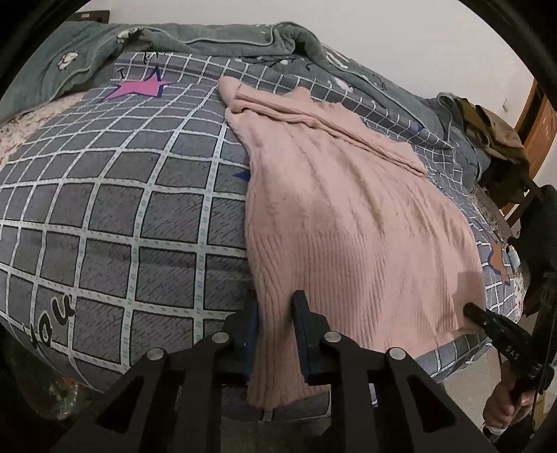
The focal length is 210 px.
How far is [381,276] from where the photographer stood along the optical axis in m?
0.142

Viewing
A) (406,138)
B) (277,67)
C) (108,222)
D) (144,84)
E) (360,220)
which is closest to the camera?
(108,222)

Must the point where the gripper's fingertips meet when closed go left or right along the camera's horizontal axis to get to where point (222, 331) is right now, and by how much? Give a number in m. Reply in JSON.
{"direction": "left", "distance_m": 0.022}

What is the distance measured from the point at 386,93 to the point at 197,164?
0.620 metres

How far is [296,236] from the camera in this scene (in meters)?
0.130

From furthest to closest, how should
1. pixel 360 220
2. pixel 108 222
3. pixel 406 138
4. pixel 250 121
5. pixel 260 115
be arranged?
pixel 406 138
pixel 260 115
pixel 250 121
pixel 360 220
pixel 108 222

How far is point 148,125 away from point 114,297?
0.173 m

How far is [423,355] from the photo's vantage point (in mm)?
141

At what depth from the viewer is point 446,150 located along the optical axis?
1.645 feet

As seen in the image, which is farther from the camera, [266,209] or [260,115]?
[260,115]

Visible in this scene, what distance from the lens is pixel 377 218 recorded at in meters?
0.161

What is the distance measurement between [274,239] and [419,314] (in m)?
0.142

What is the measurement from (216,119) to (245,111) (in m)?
0.042

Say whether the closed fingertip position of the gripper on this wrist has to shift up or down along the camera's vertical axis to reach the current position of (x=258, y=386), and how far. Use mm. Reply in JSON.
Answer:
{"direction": "down", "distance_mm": 42}

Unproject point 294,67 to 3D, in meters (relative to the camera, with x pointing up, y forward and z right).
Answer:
(0.417, 0.385, 0.045)

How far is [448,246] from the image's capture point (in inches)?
7.28

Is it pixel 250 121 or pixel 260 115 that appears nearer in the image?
pixel 250 121

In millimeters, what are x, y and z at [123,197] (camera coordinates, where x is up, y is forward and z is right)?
(31, 117, -104)

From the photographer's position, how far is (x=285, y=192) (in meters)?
0.140

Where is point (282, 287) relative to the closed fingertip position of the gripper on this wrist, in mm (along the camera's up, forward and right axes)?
(10, -15, 4)

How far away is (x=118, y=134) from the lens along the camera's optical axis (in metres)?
0.148

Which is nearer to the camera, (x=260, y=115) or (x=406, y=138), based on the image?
(x=260, y=115)

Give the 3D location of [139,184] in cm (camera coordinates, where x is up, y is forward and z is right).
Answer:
(4.1, 12.5, -9.6)

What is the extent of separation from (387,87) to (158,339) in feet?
2.559

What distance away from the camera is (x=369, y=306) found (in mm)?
131

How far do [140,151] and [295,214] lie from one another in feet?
0.455

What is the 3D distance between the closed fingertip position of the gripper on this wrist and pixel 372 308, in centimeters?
6.8
